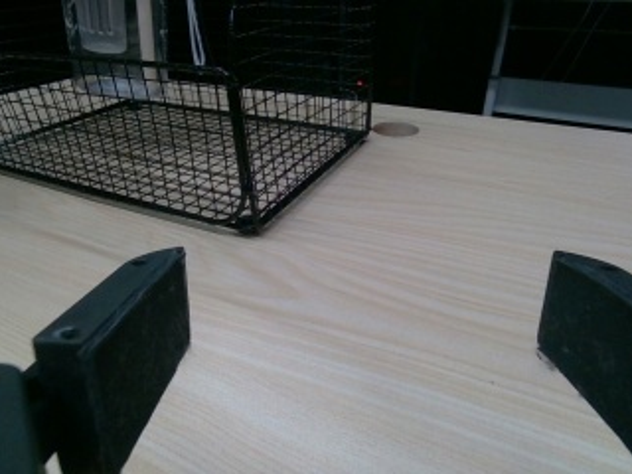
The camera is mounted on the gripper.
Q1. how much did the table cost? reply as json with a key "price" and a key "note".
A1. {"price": null, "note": "can't tell the price from a photo"}

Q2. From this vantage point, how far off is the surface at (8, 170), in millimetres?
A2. 373

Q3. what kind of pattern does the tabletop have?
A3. light wood grain

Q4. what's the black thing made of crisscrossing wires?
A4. it's an open wire mesh basket.

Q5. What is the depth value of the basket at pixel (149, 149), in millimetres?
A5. 416

